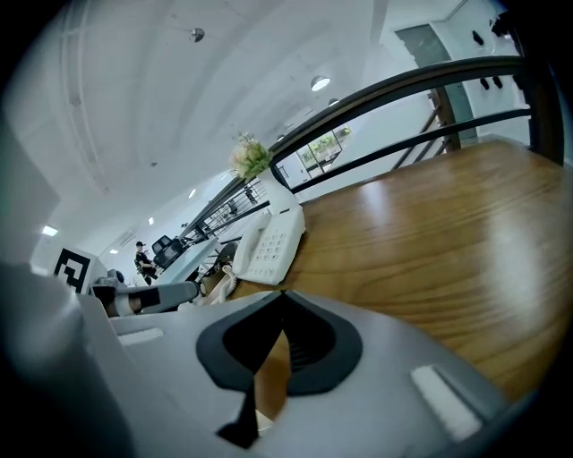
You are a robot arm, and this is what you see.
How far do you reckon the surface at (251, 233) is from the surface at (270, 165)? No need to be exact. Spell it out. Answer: forty-seven centimetres
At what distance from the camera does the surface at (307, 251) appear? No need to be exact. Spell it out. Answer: thirty-seven centimetres
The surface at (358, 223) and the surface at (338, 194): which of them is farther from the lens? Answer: the surface at (338, 194)
